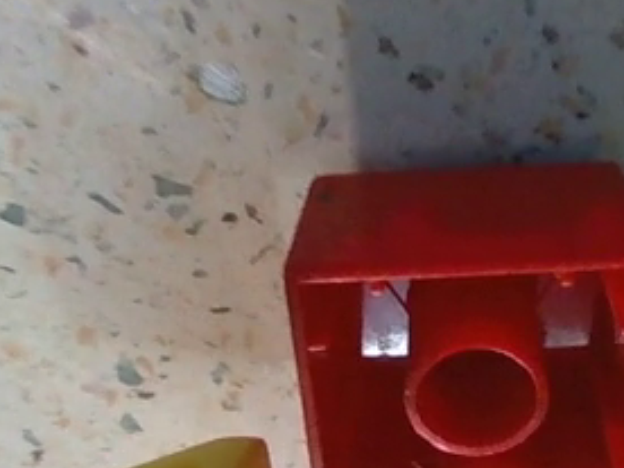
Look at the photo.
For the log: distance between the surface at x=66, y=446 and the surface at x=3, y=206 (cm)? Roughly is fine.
3cm

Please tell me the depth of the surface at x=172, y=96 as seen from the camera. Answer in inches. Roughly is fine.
4in

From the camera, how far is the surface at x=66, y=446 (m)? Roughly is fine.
0.12m

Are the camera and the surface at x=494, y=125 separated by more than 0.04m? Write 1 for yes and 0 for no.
1

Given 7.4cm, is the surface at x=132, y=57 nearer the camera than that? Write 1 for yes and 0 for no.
0

